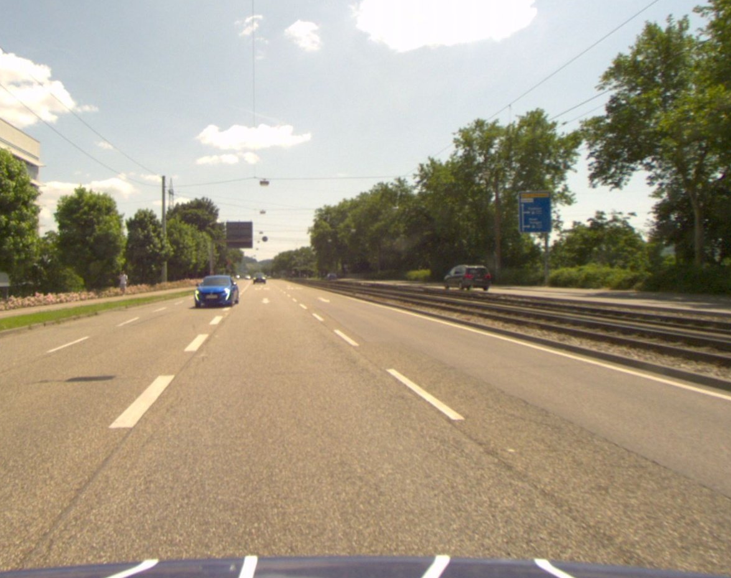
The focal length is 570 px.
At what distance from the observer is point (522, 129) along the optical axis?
59626 mm

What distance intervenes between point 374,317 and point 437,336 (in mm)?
5243

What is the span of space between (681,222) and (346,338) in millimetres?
34368

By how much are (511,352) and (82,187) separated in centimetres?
3410

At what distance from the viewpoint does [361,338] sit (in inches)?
552

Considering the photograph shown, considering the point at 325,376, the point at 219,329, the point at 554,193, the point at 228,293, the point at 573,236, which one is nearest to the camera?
the point at 325,376

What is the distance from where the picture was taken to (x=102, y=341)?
45.2 ft

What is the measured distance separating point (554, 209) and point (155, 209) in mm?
39331

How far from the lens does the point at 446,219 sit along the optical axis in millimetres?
60889

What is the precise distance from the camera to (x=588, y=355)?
10.7 meters

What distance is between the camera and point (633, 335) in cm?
1441

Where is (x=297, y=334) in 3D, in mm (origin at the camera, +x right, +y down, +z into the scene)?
(-1930, 1181, 14799)

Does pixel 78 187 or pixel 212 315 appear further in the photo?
pixel 78 187

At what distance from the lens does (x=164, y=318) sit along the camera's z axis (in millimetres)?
19997

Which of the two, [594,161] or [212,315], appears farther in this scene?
[594,161]

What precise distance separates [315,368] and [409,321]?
28.5 feet

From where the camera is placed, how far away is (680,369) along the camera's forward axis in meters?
10.1

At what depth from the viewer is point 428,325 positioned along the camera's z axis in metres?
16.9

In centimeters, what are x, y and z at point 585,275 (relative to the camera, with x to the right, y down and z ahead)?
(1521, -103, 4538)

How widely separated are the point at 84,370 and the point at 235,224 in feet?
212

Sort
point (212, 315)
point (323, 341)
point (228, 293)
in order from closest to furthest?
point (323, 341) < point (212, 315) < point (228, 293)

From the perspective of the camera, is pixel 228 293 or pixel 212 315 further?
pixel 228 293

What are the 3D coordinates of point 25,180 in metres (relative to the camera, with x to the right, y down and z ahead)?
(-16.95, -5.36, 25.19)
